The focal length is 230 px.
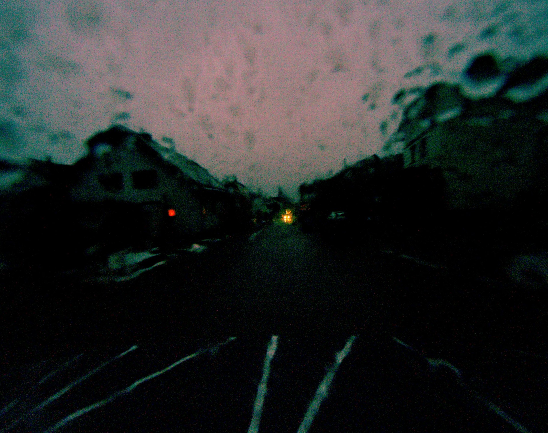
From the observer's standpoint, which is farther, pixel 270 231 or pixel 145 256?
pixel 270 231

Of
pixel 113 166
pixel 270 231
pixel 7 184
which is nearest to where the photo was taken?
pixel 113 166

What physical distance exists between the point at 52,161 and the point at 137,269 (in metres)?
44.1

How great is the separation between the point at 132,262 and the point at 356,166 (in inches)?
1793

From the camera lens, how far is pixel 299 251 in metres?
11.6

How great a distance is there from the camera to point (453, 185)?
38.5 ft

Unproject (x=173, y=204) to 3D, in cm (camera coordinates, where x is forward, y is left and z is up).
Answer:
(1823, 793, 90)

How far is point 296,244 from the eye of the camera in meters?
14.8

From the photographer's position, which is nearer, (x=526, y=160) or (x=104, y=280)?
(x=104, y=280)

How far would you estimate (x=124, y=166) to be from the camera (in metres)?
18.1

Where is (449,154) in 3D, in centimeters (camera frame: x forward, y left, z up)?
(1185, -884, 313)

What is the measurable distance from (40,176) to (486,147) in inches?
1840

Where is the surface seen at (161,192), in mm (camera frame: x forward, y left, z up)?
(18151, 8799, 1865)

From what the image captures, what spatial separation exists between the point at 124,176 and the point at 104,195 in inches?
88.4

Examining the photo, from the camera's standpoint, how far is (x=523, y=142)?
11083 millimetres

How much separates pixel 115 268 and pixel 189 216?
40.7 ft

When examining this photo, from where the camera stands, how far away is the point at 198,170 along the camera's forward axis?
27.0 metres

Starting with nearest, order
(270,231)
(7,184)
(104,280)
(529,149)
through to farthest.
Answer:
(104,280)
(529,149)
(270,231)
(7,184)

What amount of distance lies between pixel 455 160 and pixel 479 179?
4.53ft

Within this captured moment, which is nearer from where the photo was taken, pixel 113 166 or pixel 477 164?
pixel 477 164

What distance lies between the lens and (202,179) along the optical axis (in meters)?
21.7

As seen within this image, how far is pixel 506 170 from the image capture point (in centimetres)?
1113

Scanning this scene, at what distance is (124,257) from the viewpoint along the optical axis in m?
6.88
